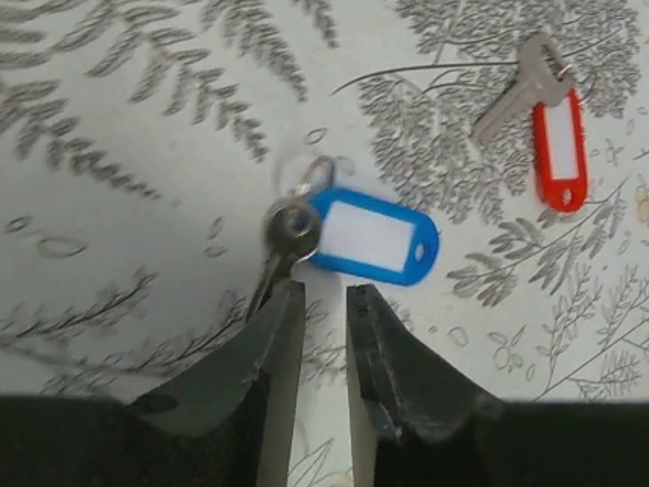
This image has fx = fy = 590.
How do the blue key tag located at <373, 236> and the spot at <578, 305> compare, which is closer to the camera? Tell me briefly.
The blue key tag located at <373, 236>, by the look of it.

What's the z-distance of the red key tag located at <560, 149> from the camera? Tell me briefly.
Roughly 20.8 cm.

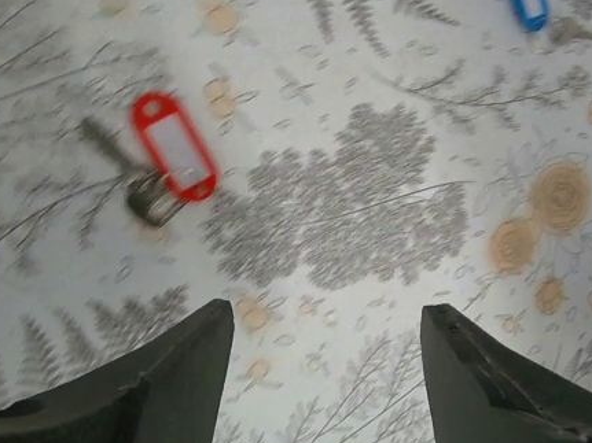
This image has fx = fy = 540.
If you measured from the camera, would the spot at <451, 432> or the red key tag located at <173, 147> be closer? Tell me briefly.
The spot at <451, 432> is closer to the camera.

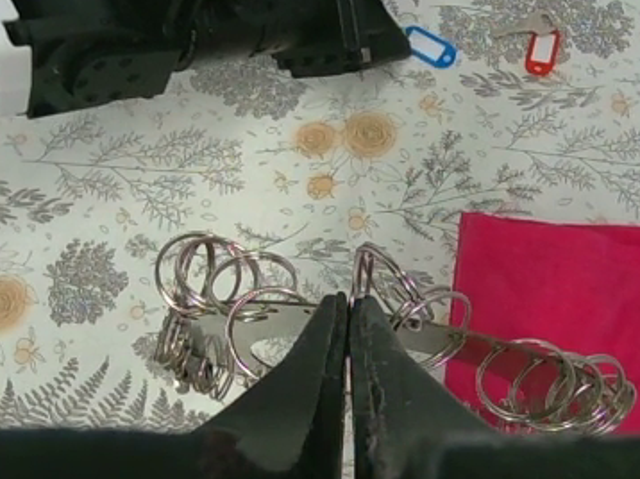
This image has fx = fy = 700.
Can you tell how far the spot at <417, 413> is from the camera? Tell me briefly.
It's about 8.5 cm away.

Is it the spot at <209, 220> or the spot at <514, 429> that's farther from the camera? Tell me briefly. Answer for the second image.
The more distant is the spot at <209, 220>.

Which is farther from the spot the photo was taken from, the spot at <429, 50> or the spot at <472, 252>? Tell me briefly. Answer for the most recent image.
The spot at <429, 50> is further away.

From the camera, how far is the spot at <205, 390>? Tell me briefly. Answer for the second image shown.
The camera is 12.2 cm from the spot at <205, 390>.

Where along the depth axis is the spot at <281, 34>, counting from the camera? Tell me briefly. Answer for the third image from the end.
It's roughly 14.7 cm from the lens.

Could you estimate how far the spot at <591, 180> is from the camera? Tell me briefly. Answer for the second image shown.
I'd say 28.9 cm.

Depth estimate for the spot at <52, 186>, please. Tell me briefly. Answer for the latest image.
The spot at <52, 186> sits about 52.6 cm away.

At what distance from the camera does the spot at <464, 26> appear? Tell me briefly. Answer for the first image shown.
Its depth is about 18.3 cm.

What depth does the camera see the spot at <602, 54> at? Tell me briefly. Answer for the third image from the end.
Roughly 22.9 cm.

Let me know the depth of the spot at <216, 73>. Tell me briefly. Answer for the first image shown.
The camera is 13.8 cm from the spot at <216, 73>.

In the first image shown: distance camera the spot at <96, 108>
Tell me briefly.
That's 12.3 cm.

